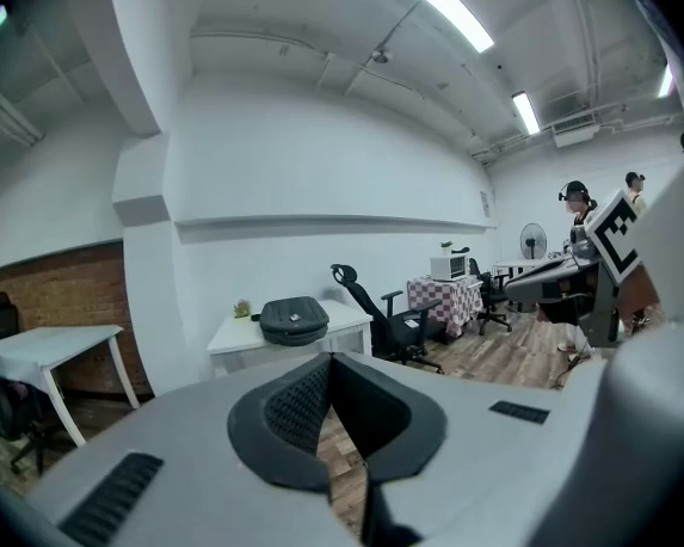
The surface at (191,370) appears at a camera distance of 99 centimetres.
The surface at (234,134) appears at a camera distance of 113 centimetres.
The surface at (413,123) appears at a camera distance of 222 centimetres.
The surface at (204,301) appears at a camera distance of 121 centimetres.
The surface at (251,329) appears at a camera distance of 88 centimetres.
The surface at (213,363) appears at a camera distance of 65 centimetres.
